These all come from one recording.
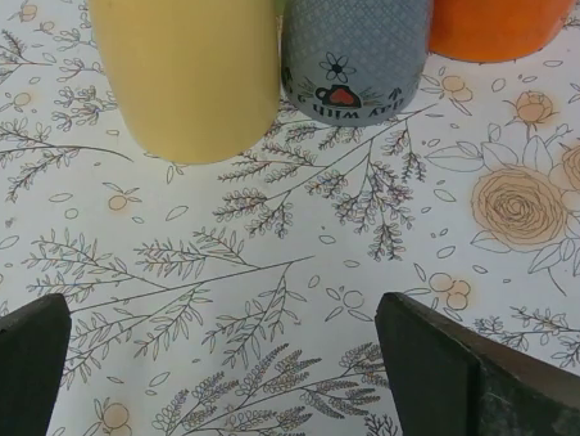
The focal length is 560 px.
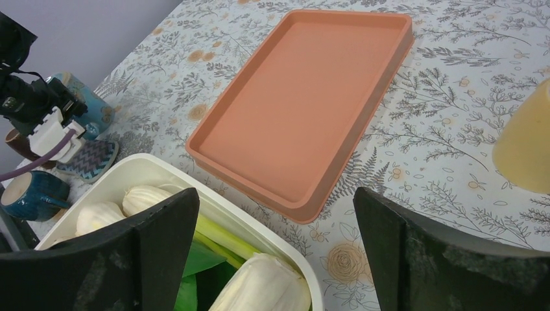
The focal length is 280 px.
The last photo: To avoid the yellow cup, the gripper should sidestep left.
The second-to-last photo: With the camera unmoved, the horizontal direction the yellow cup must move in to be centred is right.
